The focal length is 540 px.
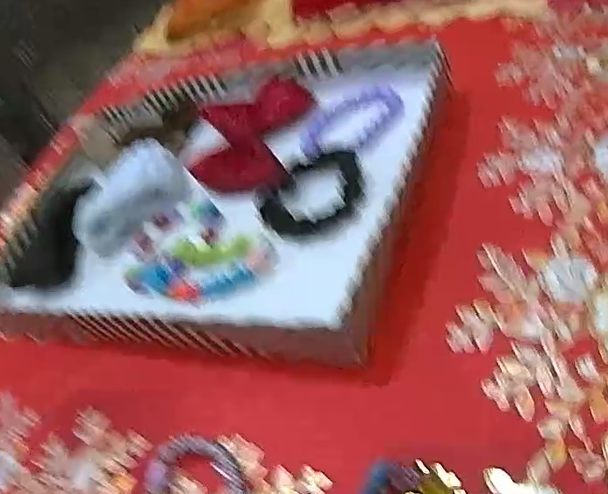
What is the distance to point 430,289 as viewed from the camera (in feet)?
0.832

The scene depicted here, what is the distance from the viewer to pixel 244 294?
295 mm

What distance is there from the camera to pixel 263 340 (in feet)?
0.786

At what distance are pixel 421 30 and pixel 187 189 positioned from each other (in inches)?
9.49

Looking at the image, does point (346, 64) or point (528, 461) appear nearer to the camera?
point (528, 461)

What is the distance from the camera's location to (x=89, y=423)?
28.3 cm

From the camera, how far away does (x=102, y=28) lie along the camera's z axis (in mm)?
997

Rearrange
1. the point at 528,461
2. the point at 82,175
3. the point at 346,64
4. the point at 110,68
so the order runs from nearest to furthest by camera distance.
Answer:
the point at 528,461 → the point at 346,64 → the point at 82,175 → the point at 110,68

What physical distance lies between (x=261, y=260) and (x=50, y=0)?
0.988 meters

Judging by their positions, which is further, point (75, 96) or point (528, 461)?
point (75, 96)

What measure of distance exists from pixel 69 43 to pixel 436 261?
1.076 m

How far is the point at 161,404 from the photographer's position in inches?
10.65

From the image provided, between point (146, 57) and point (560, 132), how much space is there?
1.778 ft

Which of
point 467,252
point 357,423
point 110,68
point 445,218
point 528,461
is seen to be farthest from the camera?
point 110,68

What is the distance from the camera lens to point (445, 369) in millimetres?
222

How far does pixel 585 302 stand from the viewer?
0.216m

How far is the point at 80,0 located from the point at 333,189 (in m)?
0.912

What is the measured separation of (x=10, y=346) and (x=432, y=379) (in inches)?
12.67

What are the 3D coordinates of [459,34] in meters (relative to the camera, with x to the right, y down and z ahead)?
(0.122, -0.184, 0.417)

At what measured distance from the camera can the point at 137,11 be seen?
3.094 ft

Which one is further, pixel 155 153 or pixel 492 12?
pixel 492 12

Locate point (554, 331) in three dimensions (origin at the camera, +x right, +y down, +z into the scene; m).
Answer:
(0.107, 0.032, 0.213)

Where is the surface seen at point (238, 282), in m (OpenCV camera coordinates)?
(-0.036, 0.019, 0.297)
